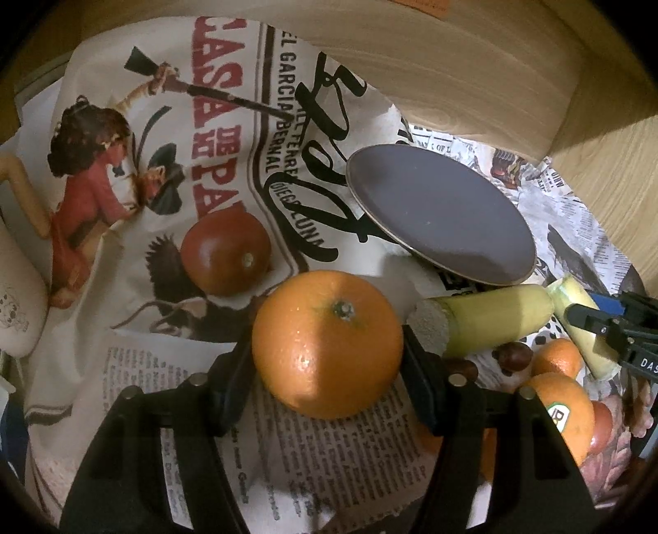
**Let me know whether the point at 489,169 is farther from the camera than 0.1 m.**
yes

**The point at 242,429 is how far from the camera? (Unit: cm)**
The depth is 8.7 cm.

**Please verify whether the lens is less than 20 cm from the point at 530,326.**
yes

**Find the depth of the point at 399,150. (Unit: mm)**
Close to 253 mm.

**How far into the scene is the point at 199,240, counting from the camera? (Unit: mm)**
The point at 199,240 sits about 113 mm away.

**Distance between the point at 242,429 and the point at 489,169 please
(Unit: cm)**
Around 45.1 cm, point to point.

